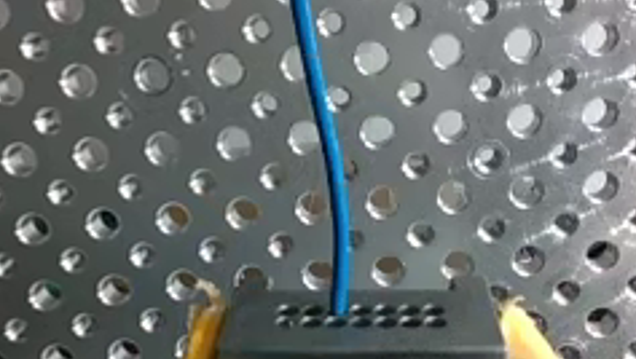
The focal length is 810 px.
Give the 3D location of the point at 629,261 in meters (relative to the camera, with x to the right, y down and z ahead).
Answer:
(0.088, 0.023, 0.226)

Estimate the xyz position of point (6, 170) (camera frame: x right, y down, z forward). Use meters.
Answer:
(-0.087, -0.002, 0.230)

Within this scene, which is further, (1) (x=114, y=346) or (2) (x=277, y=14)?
(1) (x=114, y=346)

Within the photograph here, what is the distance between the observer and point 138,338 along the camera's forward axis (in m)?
0.238

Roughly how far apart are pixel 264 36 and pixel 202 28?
0.054 feet

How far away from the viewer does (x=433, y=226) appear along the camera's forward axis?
0.744 feet

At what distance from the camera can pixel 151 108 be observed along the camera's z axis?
0.225 m

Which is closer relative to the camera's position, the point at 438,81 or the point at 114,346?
the point at 438,81

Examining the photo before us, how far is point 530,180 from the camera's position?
223mm

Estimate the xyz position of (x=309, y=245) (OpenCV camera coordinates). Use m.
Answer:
(-0.002, 0.019, 0.230)

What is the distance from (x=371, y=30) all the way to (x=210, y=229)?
0.234 ft

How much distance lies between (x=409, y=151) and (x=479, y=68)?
2.9cm

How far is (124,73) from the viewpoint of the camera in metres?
0.223

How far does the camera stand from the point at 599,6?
213 millimetres

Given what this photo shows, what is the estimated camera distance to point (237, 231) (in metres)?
0.230

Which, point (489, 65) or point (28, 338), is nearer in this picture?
point (489, 65)

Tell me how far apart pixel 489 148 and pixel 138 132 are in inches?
3.82

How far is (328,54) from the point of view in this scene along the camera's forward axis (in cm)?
21.9

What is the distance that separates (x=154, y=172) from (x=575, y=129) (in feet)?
0.383

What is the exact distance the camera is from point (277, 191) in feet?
0.745

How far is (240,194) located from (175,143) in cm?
2.3
